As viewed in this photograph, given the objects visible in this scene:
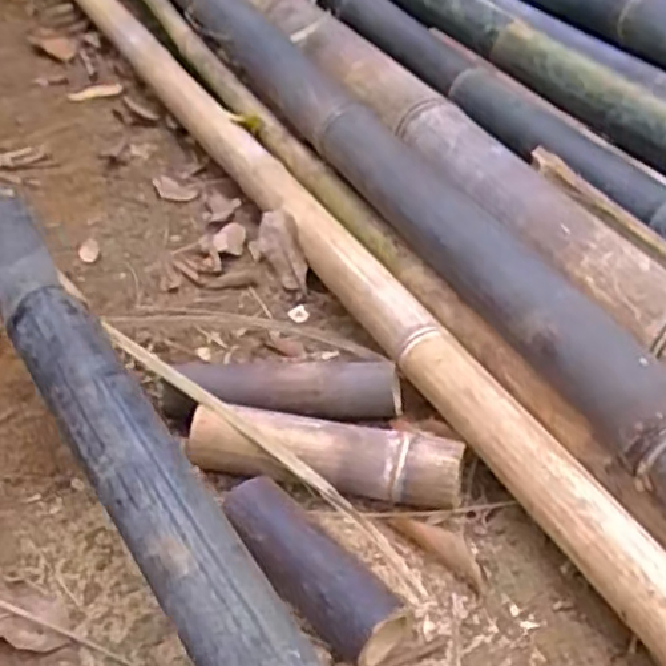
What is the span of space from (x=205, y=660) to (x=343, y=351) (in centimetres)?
44.5

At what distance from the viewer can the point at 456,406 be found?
2.531 feet

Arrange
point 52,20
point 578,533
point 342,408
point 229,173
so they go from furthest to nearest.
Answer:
point 52,20 → point 229,173 → point 342,408 → point 578,533

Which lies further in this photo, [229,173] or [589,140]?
[229,173]

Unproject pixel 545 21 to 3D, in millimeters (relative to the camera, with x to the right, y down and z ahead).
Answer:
(319, -466, 1285)

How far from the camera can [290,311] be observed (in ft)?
3.269

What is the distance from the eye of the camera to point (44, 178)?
50.81 inches

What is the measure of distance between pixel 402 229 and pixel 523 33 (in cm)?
48.4

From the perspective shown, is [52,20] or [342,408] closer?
[342,408]

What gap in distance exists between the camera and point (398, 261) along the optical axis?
3.136 ft

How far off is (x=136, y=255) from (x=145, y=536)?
2.002ft

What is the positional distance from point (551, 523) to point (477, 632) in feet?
0.350

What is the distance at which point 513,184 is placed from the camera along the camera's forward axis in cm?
97.6

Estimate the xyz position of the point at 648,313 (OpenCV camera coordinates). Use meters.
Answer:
(0.298, -0.019, 0.802)

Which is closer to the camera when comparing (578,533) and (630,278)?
(578,533)

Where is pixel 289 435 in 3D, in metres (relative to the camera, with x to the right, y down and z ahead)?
(-0.040, 0.093, 0.768)

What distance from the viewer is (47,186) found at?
127.7cm

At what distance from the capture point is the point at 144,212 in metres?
1.195

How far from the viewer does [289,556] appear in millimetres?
684

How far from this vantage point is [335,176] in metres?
1.040

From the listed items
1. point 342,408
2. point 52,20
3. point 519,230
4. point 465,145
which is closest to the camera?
point 342,408

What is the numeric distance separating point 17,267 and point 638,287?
57.8 cm

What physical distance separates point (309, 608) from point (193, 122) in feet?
2.708
